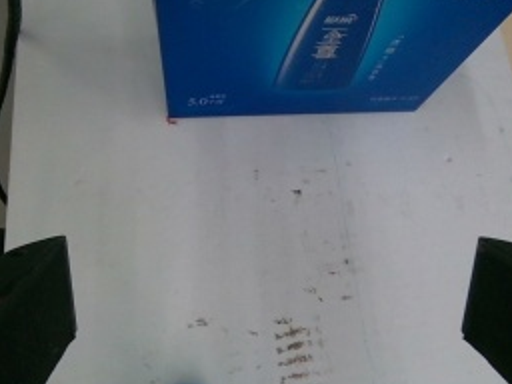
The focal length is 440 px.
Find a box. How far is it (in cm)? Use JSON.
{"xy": [271, 51], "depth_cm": 32.3}
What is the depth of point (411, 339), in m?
0.37
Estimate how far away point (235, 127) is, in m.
0.41
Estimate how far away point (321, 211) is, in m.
0.40
